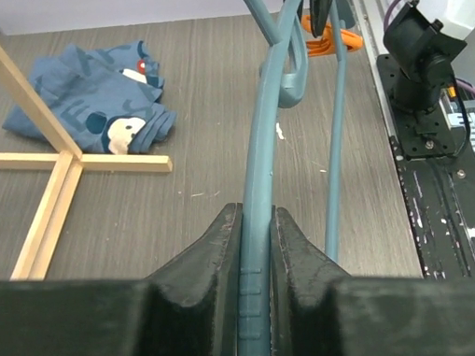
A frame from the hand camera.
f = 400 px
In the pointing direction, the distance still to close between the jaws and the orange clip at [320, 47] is twenty centimetres.
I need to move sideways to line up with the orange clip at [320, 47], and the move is five centimetres right.
